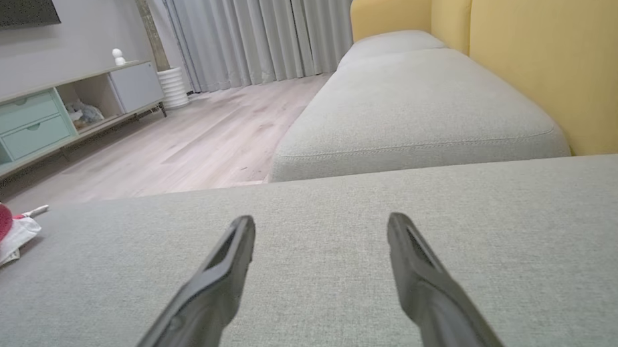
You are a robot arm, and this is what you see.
Query: What's nearer the camera in this picture, point (x=156, y=25) or point (x=307, y=216)?
Result: Point (x=307, y=216)
Query: How far back from the lens is point (x=196, y=110)? Answer in metres.
Result: 3.07 m
Query: Please report the distance between the lens and point (x=72, y=23). Answer in metres.
Result: 2.64 m
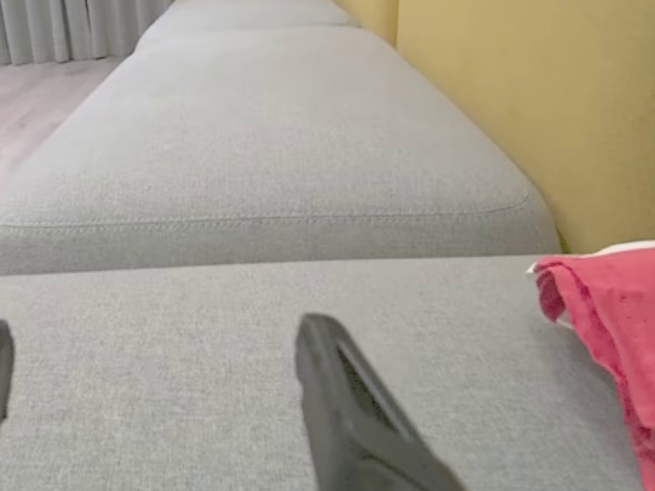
Query: What's nearer the camera in this picture, point (x=548, y=484) or point (x=381, y=112)?
Result: Point (x=548, y=484)
Query: How far back from the lens is point (x=652, y=269)? Answer in metres.
Result: 0.33 m
Query: Please report the distance between the lens and point (x=157, y=204). Answer in metres.
Result: 0.64 m
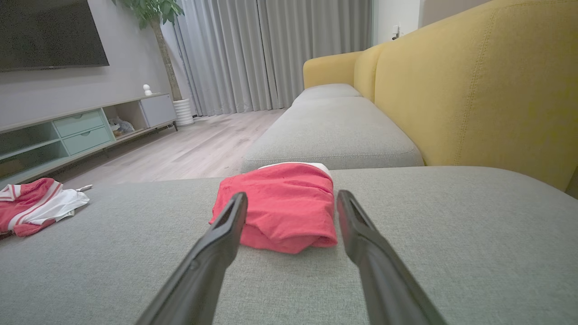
Query: What's nearer the camera in this picture, point (x=160, y=26) or point (x=259, y=310)?
Result: Point (x=259, y=310)
Query: How far back from the lens is point (x=87, y=136)? Answer in metres.
Result: 1.87 m
Query: Please report the distance between the lens and point (x=501, y=160). Answer in metres.
Result: 0.50 m
